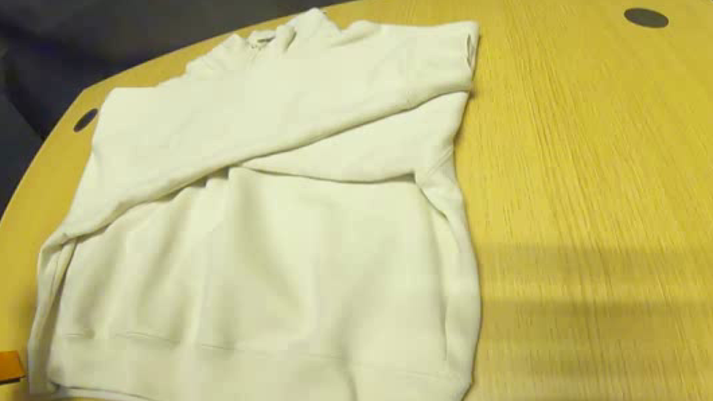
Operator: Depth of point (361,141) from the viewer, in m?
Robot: About 0.340 meters from the camera.
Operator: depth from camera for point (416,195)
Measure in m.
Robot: The camera is 0.293 meters from point (416,195).
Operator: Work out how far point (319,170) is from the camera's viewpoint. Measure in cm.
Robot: Close to 33.6 centimeters.
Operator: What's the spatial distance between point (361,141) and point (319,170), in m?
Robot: Roughly 0.041 meters in a straight line.
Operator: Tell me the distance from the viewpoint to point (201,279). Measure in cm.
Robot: Somewhere near 30.2 centimeters.
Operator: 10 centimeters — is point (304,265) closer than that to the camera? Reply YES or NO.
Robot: NO.
